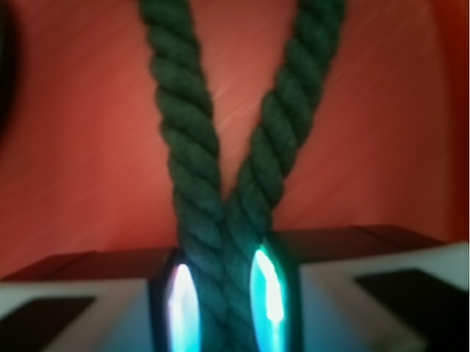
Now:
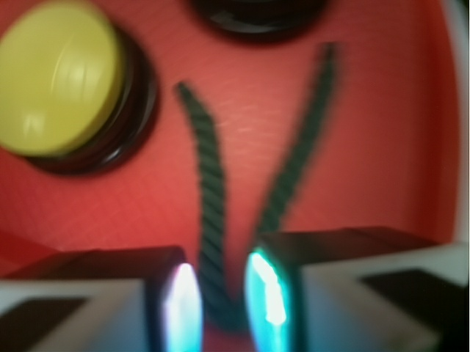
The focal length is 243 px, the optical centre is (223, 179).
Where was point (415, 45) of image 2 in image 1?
out of view
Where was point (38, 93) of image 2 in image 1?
out of view
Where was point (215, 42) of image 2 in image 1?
out of view
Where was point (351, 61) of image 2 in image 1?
out of view
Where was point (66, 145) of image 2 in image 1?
out of view
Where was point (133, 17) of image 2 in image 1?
out of view
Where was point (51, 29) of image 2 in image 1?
out of view
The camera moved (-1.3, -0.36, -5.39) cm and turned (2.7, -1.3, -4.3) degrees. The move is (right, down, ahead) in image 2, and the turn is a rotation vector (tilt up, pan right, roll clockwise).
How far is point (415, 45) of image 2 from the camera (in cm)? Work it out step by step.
In image 1: out of view, so can't triangulate
Depth by eye ≈ 12.5 cm
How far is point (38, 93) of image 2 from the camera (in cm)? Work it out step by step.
In image 1: out of view, so can't triangulate
Depth by eye ≈ 10.0 cm
